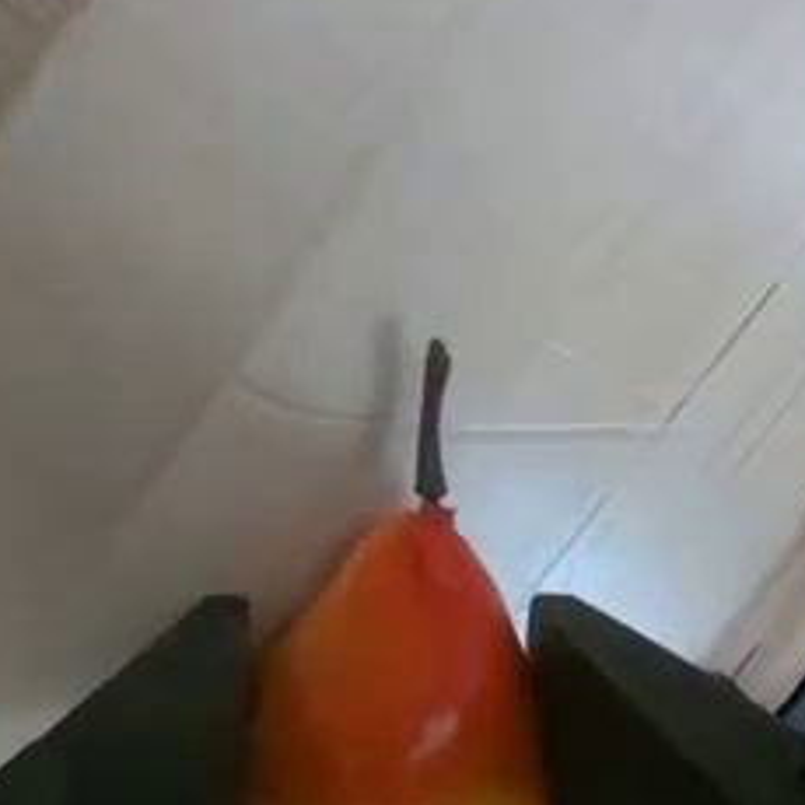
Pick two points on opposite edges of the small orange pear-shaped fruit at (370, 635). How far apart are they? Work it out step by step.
Physical span ≈ 2.0 cm
Edges: (278, 635), (516, 635)
Span in the image = 516 - 278 = 238 px
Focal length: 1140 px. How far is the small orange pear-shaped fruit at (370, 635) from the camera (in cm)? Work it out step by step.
Depth = focal length * physical span / span in the image = 1140 * 2.0 / 238 = 9.6 cm
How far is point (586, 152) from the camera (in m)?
0.096
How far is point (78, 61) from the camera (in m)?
0.077
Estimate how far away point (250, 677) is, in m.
0.098
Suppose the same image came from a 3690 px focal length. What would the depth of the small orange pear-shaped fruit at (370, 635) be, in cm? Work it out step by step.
Depth = focal length * physical span / span in the image = 3690 * 2.0 / 238 = 31.0 cm
